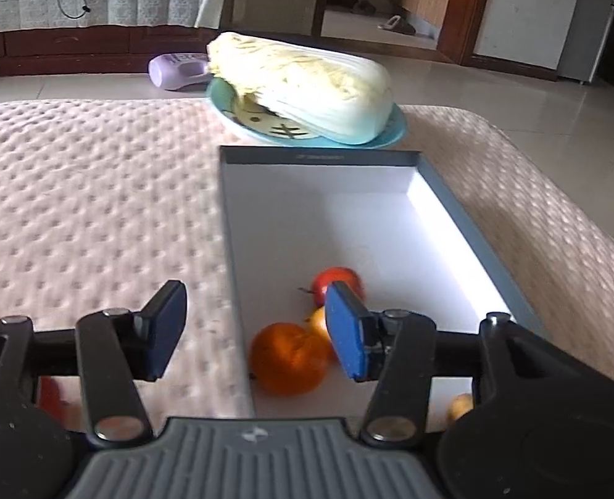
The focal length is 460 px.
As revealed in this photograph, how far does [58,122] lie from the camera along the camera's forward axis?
395 millimetres

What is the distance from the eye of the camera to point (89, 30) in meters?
1.405

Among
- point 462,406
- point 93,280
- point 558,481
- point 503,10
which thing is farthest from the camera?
point 503,10

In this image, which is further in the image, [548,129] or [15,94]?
[548,129]

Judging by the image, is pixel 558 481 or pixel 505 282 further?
pixel 505 282

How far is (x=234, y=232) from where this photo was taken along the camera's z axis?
0.321 meters

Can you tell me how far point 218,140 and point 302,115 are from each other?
83mm

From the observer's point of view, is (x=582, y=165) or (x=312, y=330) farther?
(x=582, y=165)

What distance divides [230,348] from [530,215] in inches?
12.76

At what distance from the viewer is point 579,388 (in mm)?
70

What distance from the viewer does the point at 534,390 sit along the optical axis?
0.235 feet

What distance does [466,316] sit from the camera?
0.304 m

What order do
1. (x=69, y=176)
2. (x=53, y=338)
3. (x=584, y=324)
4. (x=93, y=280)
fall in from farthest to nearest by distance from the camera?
(x=69, y=176), (x=584, y=324), (x=93, y=280), (x=53, y=338)

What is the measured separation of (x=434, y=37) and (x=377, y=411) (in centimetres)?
323.7

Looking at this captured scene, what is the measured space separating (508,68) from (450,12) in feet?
1.743

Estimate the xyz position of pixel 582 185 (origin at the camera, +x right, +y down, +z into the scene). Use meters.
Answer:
(1.189, -0.227, 1.708)

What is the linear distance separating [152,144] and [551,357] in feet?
1.271

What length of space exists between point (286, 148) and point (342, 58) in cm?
13.2

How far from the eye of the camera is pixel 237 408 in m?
0.229

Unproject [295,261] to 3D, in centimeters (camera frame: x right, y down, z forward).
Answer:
(-0.7, 0.8, 31.4)

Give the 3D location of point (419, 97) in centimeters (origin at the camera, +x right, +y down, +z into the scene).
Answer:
(53.6, -68.6, 201.4)

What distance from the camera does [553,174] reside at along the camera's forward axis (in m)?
1.722

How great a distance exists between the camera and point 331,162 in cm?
36.8
